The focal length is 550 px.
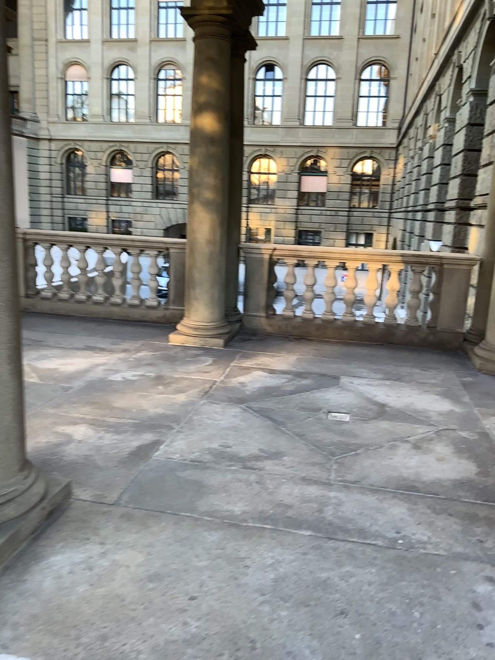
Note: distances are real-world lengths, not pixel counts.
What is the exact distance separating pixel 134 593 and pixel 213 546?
1.31 feet

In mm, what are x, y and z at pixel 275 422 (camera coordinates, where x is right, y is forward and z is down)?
(195, 3627, 663)

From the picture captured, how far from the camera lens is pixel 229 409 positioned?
150 inches

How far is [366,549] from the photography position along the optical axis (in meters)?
2.28

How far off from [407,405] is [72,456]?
2.39 m

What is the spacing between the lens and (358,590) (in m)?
2.03

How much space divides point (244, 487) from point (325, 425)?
1.02m

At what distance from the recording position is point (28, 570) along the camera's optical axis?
81.8 inches

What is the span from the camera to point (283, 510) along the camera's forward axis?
2.56m

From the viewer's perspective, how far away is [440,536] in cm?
240

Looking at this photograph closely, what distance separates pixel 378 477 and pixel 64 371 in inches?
106

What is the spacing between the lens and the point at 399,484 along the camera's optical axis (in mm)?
2840

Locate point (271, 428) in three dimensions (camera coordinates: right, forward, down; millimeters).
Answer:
(157, 3535, 680)

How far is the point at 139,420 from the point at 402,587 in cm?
201

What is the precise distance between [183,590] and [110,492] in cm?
79

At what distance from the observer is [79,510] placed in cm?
248

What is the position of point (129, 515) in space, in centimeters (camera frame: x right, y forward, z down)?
(-53, 246, 87)

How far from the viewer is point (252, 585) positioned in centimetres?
204
